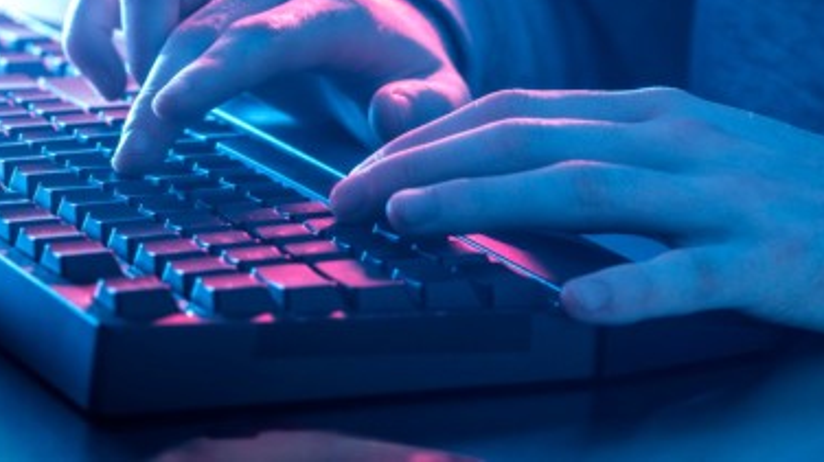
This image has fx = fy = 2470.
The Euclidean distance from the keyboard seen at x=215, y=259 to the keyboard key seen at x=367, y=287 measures 38 mm.
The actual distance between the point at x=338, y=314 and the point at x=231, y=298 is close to 27 mm.
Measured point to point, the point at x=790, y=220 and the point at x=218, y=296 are 180 mm apart.
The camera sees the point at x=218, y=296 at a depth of 583 mm.
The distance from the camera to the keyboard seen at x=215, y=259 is 607 mm.
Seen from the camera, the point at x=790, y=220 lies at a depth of 677 mm.
